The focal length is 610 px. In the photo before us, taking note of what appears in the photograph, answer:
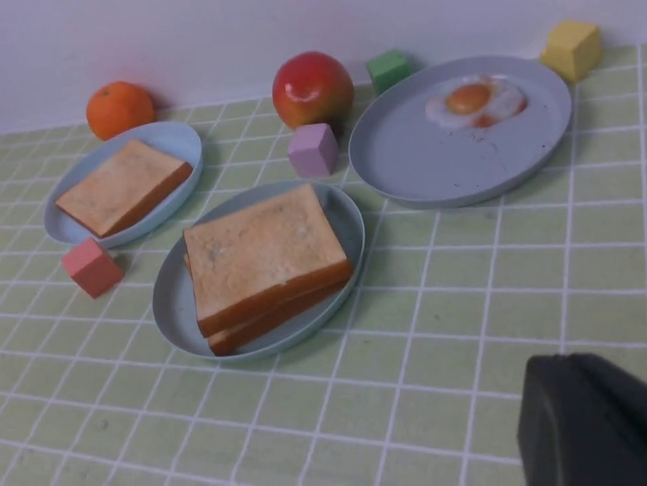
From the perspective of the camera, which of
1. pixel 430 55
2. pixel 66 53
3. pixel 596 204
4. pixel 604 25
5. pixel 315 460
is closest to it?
pixel 315 460

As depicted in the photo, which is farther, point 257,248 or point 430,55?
point 430,55

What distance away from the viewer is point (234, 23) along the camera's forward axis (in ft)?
2.158

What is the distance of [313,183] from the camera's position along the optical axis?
536mm

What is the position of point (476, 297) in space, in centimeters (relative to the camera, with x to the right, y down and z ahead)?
(10.5, 3.7, 42.0)

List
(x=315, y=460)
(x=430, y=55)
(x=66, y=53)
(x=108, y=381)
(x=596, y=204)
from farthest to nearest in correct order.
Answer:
(x=66, y=53) > (x=430, y=55) > (x=108, y=381) > (x=596, y=204) > (x=315, y=460)

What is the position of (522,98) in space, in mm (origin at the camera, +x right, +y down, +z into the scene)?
(173, -125, 535)

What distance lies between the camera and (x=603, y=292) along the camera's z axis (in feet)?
1.278

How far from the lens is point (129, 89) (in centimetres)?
72.7

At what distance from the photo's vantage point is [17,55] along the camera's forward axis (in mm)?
779

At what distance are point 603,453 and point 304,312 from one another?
1.249ft

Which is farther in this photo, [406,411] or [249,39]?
[249,39]

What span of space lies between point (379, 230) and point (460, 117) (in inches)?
5.34

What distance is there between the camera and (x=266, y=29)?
0.651 meters

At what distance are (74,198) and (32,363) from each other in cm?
20.0

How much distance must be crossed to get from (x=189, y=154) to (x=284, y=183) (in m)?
0.158

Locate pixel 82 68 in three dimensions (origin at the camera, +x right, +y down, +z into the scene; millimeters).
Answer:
(-299, -216, 766)

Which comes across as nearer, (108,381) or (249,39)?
(108,381)

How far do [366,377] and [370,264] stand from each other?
0.100m

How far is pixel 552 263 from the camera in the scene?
0.418 meters

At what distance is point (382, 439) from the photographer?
0.373m

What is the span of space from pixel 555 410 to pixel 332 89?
0.505 m

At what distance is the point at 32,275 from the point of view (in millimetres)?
628
